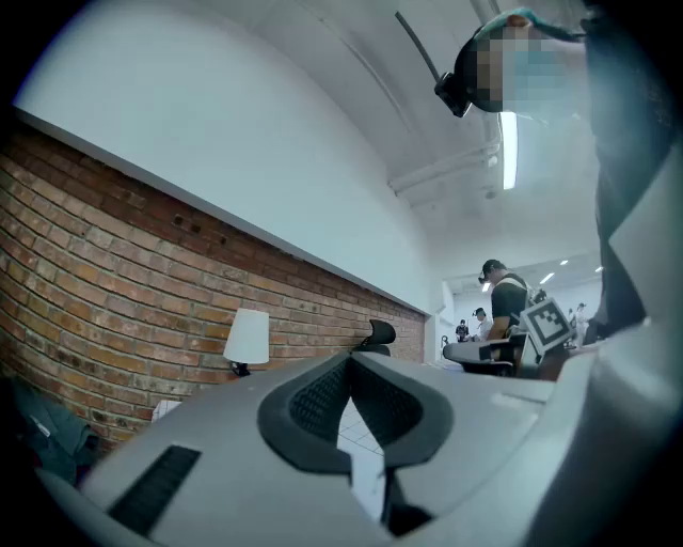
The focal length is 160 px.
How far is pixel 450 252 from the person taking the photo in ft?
9.236

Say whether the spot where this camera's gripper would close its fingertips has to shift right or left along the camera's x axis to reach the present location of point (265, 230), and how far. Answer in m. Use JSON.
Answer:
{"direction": "left", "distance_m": 0.312}

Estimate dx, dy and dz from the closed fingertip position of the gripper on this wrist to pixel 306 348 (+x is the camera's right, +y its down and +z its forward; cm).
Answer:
(-20.2, 34.9, 69.3)

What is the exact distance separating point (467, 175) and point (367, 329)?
2.509m

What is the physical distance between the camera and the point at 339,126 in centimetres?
115.8

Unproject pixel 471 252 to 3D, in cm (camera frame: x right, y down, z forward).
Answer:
(239.7, -39.2, 255.0)

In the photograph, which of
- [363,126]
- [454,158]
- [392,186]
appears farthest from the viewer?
[392,186]

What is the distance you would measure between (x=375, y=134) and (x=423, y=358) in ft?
11.136

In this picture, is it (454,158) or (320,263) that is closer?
(320,263)

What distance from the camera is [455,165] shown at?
54.67 inches

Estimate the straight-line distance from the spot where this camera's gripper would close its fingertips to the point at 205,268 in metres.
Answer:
0.667

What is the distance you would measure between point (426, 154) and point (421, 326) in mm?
2545

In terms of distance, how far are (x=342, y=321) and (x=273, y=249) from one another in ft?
2.039

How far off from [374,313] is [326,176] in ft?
3.666

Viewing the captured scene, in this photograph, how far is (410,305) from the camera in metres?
1.753

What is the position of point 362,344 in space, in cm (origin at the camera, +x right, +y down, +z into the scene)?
(13.9, 52.1, 111.9)

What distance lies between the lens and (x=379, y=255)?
1278 millimetres

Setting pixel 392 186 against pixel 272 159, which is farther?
pixel 392 186

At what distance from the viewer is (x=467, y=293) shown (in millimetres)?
5881

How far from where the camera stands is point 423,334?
8.283ft

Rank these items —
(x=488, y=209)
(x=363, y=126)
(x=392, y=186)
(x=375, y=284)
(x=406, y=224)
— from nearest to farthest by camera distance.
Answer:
(x=375, y=284)
(x=363, y=126)
(x=392, y=186)
(x=406, y=224)
(x=488, y=209)

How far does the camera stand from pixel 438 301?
2.678 metres

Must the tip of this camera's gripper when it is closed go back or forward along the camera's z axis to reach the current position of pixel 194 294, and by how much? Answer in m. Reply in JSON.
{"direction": "forward", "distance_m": 0.354}

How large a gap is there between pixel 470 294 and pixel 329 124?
24.919 ft

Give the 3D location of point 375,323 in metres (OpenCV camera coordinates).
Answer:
(0.214, 0.335, 1.048)

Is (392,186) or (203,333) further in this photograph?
(392,186)

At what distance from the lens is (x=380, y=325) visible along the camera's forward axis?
108.0 centimetres
